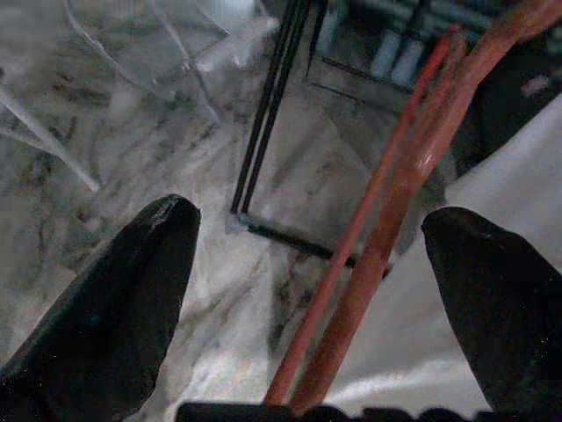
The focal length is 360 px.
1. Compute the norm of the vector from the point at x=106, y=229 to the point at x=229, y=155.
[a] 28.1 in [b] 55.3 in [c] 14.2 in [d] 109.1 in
[c] 14.2 in
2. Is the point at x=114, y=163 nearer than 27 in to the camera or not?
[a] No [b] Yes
[a] No
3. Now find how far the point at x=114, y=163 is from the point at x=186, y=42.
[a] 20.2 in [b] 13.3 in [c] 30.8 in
[a] 20.2 in
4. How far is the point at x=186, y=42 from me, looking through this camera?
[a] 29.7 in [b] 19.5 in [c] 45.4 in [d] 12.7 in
[c] 45.4 in
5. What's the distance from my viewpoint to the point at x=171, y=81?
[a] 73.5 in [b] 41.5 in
[b] 41.5 in
